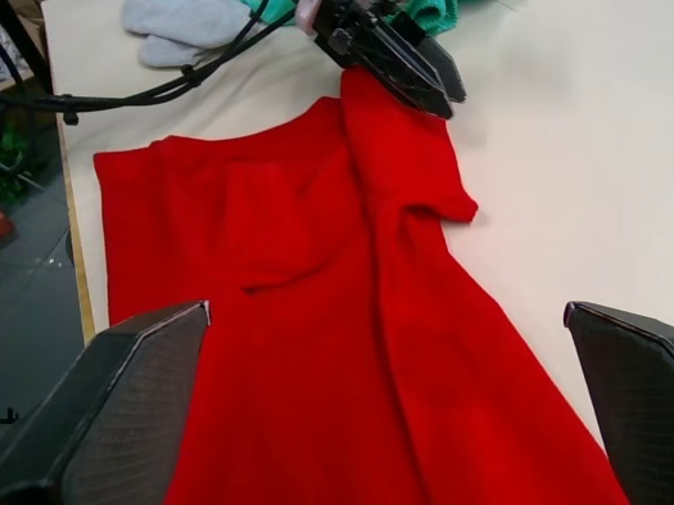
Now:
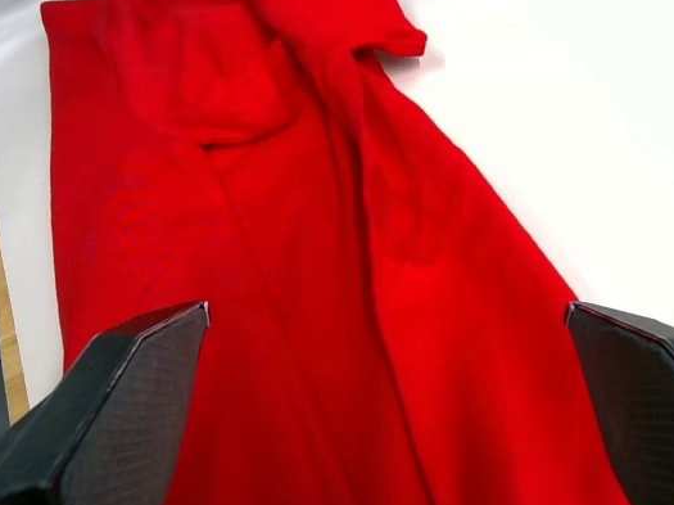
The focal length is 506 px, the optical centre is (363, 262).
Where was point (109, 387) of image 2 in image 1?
on the gripper
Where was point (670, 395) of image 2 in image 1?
on the gripper
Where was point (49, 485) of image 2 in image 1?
on the gripper
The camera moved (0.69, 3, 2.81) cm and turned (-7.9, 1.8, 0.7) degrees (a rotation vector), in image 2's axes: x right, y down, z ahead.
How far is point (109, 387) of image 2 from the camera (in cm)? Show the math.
Same point in image 1: it moves with the camera, so can't triangulate
Depth by eye ≈ 6.3 cm
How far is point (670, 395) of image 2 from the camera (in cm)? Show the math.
Same point in image 1: it moves with the camera, so can't triangulate
Depth by eye ≈ 6.8 cm
